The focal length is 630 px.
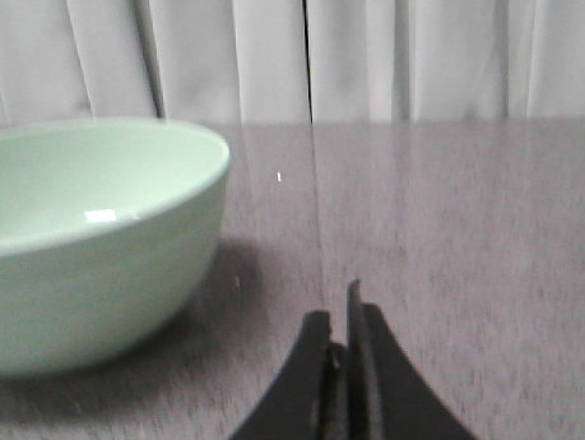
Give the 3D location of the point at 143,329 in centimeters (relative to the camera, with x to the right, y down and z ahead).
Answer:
(-7.3, 5.3, 31.8)

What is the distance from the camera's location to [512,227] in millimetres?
464

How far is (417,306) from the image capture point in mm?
374

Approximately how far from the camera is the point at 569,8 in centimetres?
67.3

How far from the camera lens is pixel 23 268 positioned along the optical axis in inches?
10.38

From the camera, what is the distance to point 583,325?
34.4 centimetres

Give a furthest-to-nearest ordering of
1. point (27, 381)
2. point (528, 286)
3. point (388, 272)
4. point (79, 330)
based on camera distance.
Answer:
point (388, 272)
point (528, 286)
point (27, 381)
point (79, 330)

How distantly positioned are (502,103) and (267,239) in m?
0.402

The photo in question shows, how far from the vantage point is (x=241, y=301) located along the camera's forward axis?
1.299ft

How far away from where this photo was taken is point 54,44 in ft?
2.583

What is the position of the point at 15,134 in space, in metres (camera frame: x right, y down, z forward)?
(-0.180, -0.056, 0.423)

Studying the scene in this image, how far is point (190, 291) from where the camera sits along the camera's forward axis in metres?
0.337

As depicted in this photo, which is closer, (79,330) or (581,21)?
(79,330)

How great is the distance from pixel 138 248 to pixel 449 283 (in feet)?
0.667

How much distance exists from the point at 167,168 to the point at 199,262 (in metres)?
0.117

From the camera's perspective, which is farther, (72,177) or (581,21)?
(581,21)

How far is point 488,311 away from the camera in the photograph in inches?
14.32

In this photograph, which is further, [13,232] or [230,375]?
[13,232]

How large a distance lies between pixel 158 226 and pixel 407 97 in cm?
53.5

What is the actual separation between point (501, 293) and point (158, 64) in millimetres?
556

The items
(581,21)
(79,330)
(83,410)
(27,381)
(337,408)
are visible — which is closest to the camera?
(337,408)

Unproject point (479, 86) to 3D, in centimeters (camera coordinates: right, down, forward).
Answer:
(22.2, -15.8, 72.6)

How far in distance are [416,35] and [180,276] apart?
503mm
